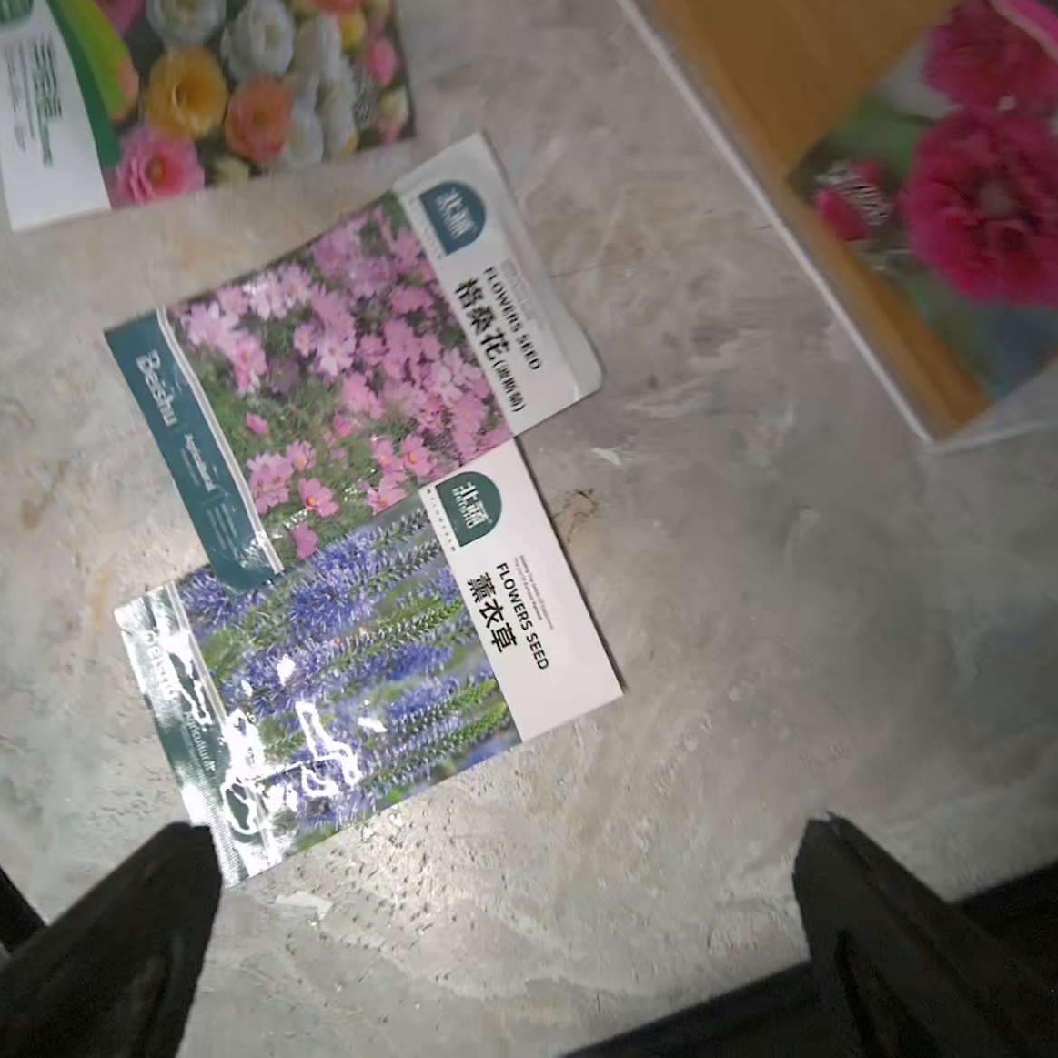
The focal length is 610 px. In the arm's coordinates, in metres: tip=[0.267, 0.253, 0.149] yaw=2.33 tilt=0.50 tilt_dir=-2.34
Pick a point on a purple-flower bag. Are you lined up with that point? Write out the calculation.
Purple-flower bag: at (363, 665)
Where the gripper would land: (505, 657)
Offset right in the picture ~ -0.057 m
Offset up in the picture ~ -0.004 m
Picture right, in the arm's axes = (cos(yaw), sin(yaw)) = (cos(2.33), sin(2.33)) = (-0.688, 0.725)
Picture up, in the arm's axes = (-sin(yaw), cos(yaw)) = (-0.725, -0.688)
Move = offset right * picture right + offset up * picture up = -0.057 * (-0.688, 0.725) + (-0.004) * (-0.725, -0.688) = (0.042, -0.039) m
New position = tip + move = (0.267, 0.253) + (0.042, -0.039) = (0.309, 0.214) m
Length of the move = sqrt(0.042**2 + (-0.039)**2) = 0.057 m
Lined up (within 0.02 m)? 0.057 >= 0.02, so no
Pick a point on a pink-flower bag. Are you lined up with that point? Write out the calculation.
Pink-flower bag: at (344, 371)
Where the gripper would land: (505, 657)
Offset right in the picture ~ -0.065 m
Offset up in the picture ~ 0.104 m
Picture right, in the arm's axes = (cos(yaw), sin(yaw)) = (cos(2.33), sin(2.33)) = (-0.688, 0.725)
Picture up, in the arm's axes = (-sin(yaw), cos(yaw)) = (-0.725, -0.688)
Move = offset right * picture right + offset up * picture up = -0.065 * (-0.688, 0.725) + 0.104 * (-0.725, -0.688) = (-0.031, -0.119) m
New position = tip + move = (0.267, 0.253) + (-0.031, -0.119) = (0.236, 0.134) m
Length of the move = sqrt((-0.031)**2 + (-0.119)**2) = 0.123 m
Lined up (within 0.02 m)? 0.123 >= 0.02, so no
